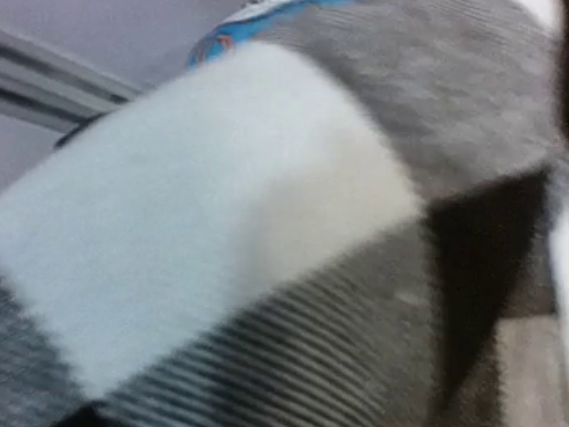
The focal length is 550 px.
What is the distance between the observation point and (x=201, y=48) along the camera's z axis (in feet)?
0.776

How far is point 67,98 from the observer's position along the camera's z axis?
0.292m

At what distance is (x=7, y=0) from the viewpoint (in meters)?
0.225

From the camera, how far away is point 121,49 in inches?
11.57

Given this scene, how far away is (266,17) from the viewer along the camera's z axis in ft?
0.706

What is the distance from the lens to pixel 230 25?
22.7 centimetres
